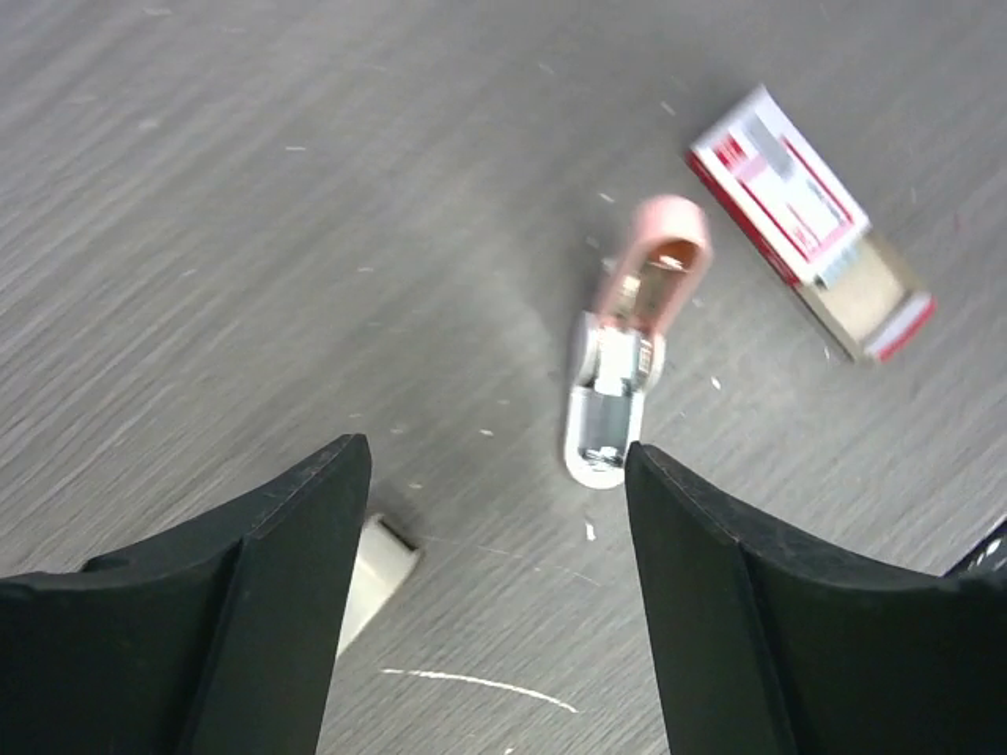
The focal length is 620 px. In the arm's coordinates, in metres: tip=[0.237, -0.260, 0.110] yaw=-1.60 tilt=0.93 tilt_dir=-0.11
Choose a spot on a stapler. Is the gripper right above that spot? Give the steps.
Stapler: pixel (649, 283)
Spot straight below the gripper: (471, 433)
Error right in the image ≈ 0.053 m
Error up in the image ≈ 0.050 m
Image right, in the arm's axes = (cos(yaw), sin(yaw)) = (cos(-1.60), sin(-1.60)) = (-0.029, -1.000)
Image up, in the arm's axes = (-sin(yaw), cos(yaw)) = (1.000, -0.029)
Move = error right × image right + error up × image up = 0.053 × (-0.029, -1.000) + 0.050 × (1.000, -0.029) = (0.048, -0.054) m
Target = tip + move = (0.237, -0.260) + (0.048, -0.054) = (0.285, -0.314) m
Distance to move = √(0.048² + (-0.054)²) = 0.072 m
Lined up (within 0.02 m)? 0.072 ≥ 0.02, so no
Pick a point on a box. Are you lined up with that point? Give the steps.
Box: pixel (757, 164)
Spot straight below the gripper: (471, 433)
Error right in the image ≈ 0.108 m
Error up in the image ≈ 0.105 m
Image right, in the arm's axes = (cos(yaw), sin(yaw)) = (cos(-1.60), sin(-1.60)) = (-0.029, -1.000)
Image up, in the arm's axes = (-sin(yaw), cos(yaw)) = (1.000, -0.029)
Move = error right × image right + error up × image up = 0.108 × (-0.029, -1.000) + 0.105 × (1.000, -0.029) = (0.102, -0.111) m
Target = tip + move = (0.237, -0.260) + (0.102, -0.111) = (0.339, -0.371) m
Distance to move = √(0.102² + (-0.111)²) = 0.151 m
Lined up (within 0.02 m)? 0.151 ≥ 0.02, so no
